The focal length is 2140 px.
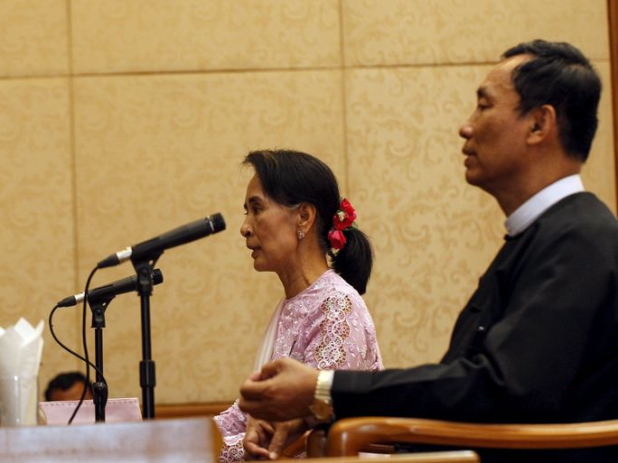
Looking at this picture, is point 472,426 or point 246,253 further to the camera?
point 246,253

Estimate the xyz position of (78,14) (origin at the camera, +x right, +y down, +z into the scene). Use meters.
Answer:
(-0.94, -0.89, 8.74)

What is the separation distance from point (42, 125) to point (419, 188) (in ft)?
5.16

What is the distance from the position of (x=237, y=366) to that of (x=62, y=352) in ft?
2.31

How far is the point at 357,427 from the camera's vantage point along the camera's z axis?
12.1 ft

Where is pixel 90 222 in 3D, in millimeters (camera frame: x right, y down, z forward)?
(-888, -37, 8689)

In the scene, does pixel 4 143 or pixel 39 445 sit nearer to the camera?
pixel 39 445

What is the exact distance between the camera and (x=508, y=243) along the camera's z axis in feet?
14.9

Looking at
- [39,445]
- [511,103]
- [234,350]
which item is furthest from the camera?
[234,350]

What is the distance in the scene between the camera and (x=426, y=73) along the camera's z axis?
887 centimetres

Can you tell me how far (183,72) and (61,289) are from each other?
40.4 inches

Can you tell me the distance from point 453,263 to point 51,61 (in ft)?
6.06

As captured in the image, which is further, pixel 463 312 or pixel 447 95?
pixel 447 95

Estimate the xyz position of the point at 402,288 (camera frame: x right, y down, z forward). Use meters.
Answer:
(0.38, 0.23, 8.77)

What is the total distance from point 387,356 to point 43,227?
4.89 feet

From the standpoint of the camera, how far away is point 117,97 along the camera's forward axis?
874 centimetres

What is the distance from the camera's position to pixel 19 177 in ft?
28.6

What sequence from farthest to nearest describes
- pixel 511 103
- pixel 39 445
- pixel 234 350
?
1. pixel 234 350
2. pixel 511 103
3. pixel 39 445

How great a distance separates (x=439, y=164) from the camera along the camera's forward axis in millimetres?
8851

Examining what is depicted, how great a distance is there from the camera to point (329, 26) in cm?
883

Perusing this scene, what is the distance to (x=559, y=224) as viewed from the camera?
4218mm

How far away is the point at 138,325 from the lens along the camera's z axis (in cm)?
863

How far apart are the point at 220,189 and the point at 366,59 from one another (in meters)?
0.82
